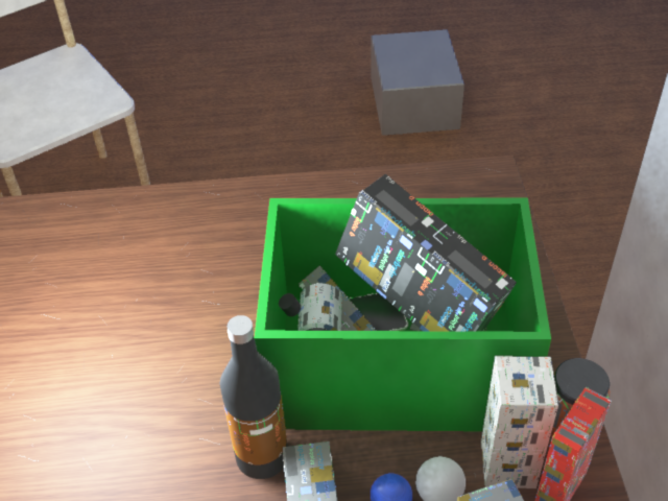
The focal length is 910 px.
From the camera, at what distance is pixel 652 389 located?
1.839m

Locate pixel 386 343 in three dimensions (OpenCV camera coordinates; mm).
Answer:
(68, 121, 1177)

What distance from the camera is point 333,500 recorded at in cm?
117.8

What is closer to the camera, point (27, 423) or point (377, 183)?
point (377, 183)

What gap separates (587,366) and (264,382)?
454mm

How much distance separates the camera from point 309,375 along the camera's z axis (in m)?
1.234

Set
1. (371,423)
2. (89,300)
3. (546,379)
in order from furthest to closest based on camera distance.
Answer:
1. (89,300)
2. (371,423)
3. (546,379)

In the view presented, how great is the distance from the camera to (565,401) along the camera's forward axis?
124.5cm

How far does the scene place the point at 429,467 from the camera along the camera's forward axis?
47.97 inches

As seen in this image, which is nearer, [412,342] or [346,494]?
[412,342]

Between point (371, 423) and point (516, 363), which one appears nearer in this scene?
point (516, 363)

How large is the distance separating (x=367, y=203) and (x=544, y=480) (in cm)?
42.8

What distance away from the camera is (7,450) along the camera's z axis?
132.7cm

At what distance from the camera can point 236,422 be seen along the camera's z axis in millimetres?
1184

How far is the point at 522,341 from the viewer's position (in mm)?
1166

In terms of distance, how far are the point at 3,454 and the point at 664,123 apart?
1.257 metres

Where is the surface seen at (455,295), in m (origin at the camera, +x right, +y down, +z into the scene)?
(0.159, 0.060, 1.195)

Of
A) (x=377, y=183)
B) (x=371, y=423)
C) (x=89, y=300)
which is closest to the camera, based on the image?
(x=377, y=183)

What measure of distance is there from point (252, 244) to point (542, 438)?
64.3 centimetres

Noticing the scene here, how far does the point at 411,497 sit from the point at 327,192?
2.111 feet

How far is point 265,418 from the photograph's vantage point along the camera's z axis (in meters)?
1.177

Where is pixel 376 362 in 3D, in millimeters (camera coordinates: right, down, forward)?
(56, 149, 1208)

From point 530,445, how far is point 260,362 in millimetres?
366
